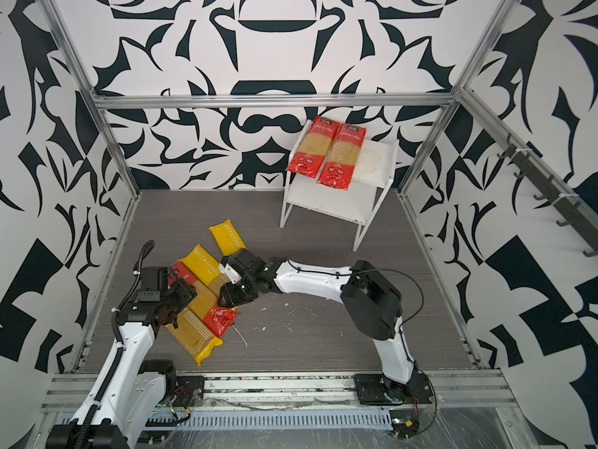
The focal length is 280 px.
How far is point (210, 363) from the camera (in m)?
0.801
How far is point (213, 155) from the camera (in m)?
1.159
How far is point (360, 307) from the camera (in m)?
0.501
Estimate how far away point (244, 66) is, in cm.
89.3
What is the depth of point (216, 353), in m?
0.812
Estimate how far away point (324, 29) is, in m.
0.811
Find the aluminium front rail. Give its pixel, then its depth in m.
(472, 388), 0.769 m
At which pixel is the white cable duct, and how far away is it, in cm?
(261, 420), 71.9 cm
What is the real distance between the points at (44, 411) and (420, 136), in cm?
147.0
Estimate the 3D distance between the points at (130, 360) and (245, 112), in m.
0.837
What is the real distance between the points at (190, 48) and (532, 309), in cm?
115.4
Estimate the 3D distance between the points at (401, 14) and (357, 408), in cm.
106.1
